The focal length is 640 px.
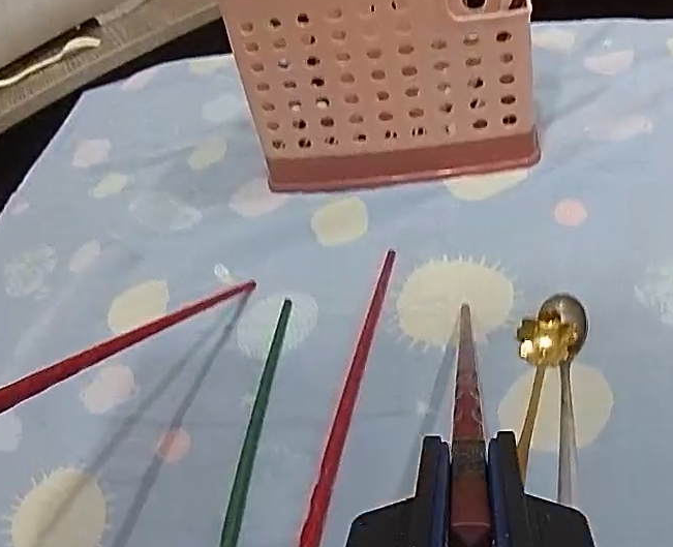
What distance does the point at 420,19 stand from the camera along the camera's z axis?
0.34 m

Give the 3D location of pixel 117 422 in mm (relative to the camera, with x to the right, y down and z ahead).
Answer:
(-123, 79, 333)

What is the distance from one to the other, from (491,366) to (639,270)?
0.10 metres

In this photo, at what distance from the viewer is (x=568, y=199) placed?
361 millimetres

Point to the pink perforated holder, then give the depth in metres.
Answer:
(388,73), 0.368 metres

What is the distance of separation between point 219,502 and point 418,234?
189mm

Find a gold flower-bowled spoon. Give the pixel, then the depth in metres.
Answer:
[543,358], 0.286 metres

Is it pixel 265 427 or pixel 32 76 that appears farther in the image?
pixel 32 76

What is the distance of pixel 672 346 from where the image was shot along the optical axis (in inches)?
10.54

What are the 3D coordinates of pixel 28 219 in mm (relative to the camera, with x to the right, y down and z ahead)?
(-270, -47, 511)

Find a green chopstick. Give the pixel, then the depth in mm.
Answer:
(251, 433), 302 mm

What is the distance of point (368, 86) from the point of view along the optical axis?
0.38 metres

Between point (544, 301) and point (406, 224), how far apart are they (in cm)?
10.3

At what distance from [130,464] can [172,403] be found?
4.0 cm

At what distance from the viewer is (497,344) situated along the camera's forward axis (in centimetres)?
30.2

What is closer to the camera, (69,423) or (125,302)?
(69,423)

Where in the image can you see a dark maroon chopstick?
(470, 402)

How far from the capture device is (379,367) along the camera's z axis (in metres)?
0.31

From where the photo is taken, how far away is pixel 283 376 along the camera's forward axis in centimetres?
32.5

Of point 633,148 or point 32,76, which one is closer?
point 633,148

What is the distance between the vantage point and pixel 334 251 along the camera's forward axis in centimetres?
38.5
